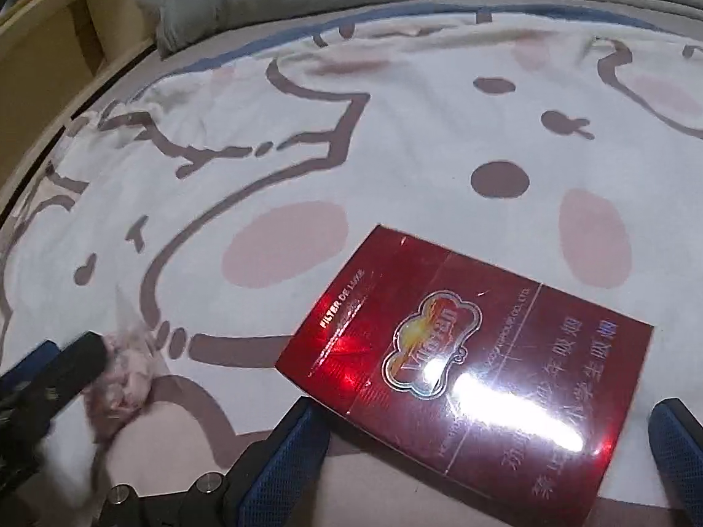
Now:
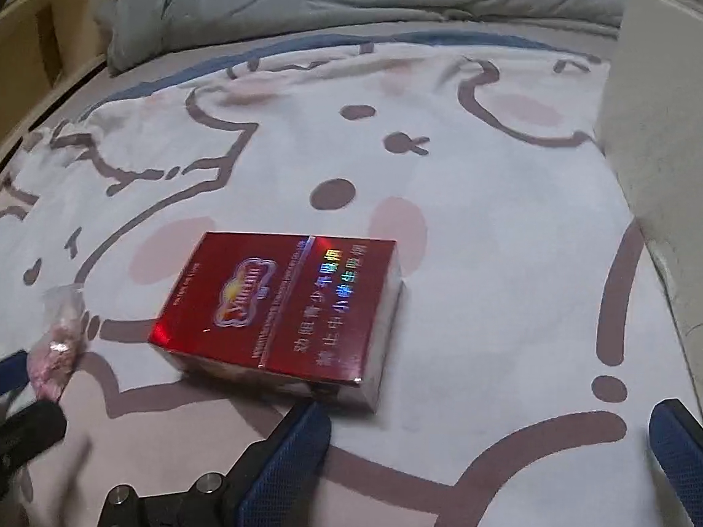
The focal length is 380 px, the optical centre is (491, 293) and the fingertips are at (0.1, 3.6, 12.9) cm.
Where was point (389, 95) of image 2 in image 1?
[527, 69]
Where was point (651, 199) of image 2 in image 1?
out of view
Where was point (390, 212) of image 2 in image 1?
[580, 206]
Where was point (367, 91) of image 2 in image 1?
[500, 63]
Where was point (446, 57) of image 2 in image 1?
[575, 32]
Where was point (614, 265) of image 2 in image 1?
out of view
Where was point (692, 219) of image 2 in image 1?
out of view
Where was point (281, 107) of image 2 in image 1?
[396, 75]
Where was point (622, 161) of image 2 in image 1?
out of view
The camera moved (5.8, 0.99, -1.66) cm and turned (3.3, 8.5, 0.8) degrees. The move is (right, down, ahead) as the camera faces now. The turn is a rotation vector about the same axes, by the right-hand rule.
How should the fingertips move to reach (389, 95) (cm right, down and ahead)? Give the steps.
Same point in image 1: (527, 69)
Lens distortion: too large to triangulate
Depth by eye ≈ 22.7 cm
Right of the camera ≈ -6.9 cm
Down from the camera ≈ -13.5 cm
Offset = (right, down, depth) - fingertips = (-6.9, -13.5, 22.7) - (0.1, 3.6, 12.9) = (-7.0, -17.1, 9.8) cm
Between the fingers? no
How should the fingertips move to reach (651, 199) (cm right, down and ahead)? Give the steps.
Same point in image 1: out of view, so can't triangulate
Depth by eye ≈ 17.0 cm
Right of the camera ≈ 7.8 cm
Down from the camera ≈ -4.6 cm
Offset = (right, down, depth) - fingertips = (7.8, -4.6, 17.0) - (0.1, 3.6, 12.9) = (7.7, -8.2, 4.1) cm
Between the fingers? no
